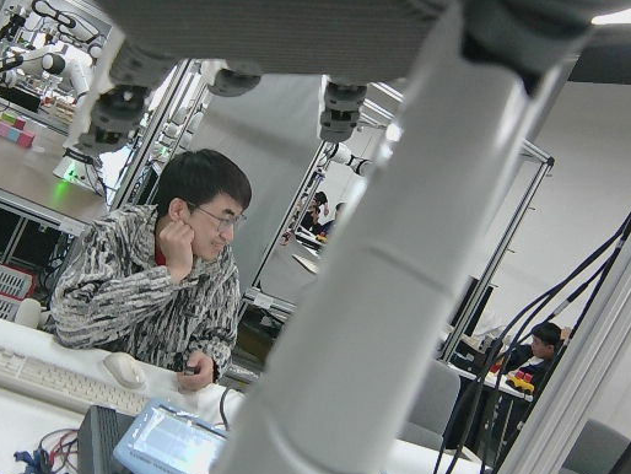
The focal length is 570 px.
Is there a person in view?
=> Yes
distance from camera to the spot at pixel [208, 48]? In cm, please. Leave out the unit.
=> 10.1
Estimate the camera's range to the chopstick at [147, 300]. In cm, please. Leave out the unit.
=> Chopstick not found
